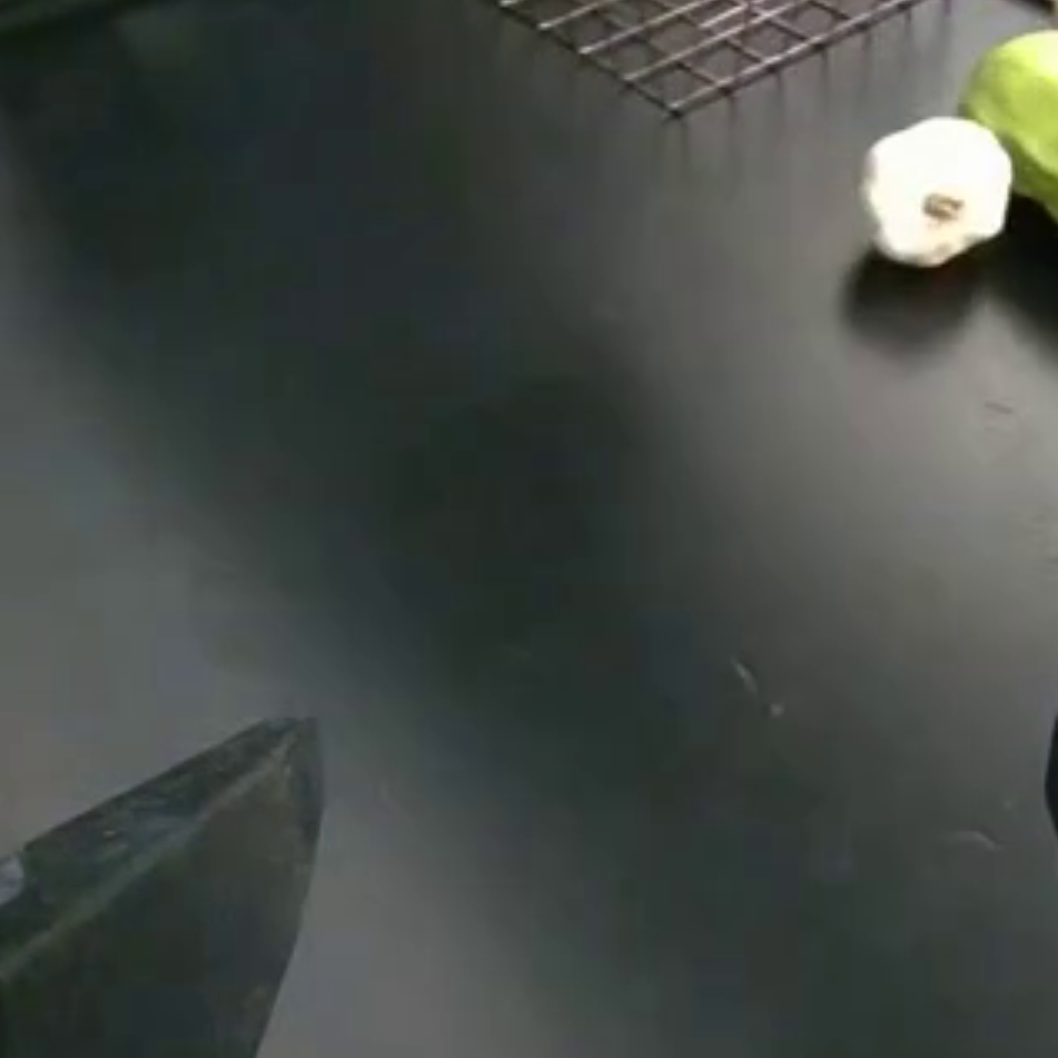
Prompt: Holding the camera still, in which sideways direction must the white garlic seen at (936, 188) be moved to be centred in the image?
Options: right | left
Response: left

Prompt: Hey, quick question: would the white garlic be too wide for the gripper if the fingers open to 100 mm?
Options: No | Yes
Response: No

